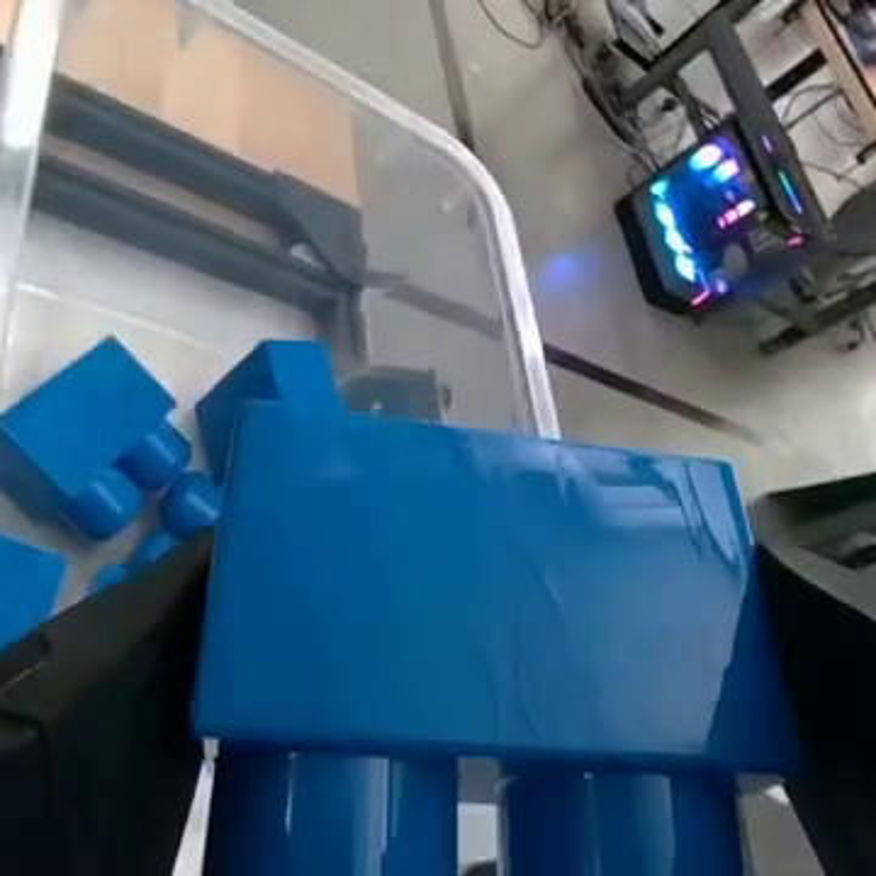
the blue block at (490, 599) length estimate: 6.1 centimetres
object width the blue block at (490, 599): 3.6 centimetres
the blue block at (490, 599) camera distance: 8.4 centimetres
